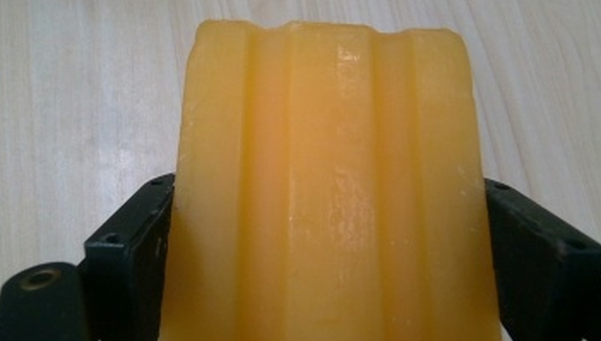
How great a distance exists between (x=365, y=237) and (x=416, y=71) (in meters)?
0.040

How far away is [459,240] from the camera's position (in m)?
0.079

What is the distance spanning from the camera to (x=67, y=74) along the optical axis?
20.7cm

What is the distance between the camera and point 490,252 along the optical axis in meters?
0.081

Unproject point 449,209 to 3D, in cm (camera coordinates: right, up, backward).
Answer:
(3.1, -0.8, -7.9)

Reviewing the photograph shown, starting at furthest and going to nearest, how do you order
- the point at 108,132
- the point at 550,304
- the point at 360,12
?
1. the point at 360,12
2. the point at 108,132
3. the point at 550,304

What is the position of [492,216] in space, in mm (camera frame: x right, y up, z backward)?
(41, -10, -81)

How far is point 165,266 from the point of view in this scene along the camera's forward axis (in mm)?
75

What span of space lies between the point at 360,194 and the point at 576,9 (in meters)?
0.247

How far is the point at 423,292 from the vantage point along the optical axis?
76mm

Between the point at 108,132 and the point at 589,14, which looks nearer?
the point at 108,132

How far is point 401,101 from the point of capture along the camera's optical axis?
0.278 feet

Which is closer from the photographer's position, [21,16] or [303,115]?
[303,115]

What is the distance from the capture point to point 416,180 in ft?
0.263

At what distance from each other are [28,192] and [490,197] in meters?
0.218

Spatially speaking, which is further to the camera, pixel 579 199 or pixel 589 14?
pixel 589 14

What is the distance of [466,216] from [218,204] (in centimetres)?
5.2

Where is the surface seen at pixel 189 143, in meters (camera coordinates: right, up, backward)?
(-0.024, 0.006, -0.081)

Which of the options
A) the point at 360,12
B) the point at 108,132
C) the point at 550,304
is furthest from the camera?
the point at 360,12

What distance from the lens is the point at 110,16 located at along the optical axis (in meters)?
0.216

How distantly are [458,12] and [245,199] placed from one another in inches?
8.38

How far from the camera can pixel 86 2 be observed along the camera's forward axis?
8.55 inches

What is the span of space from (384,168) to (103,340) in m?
0.064
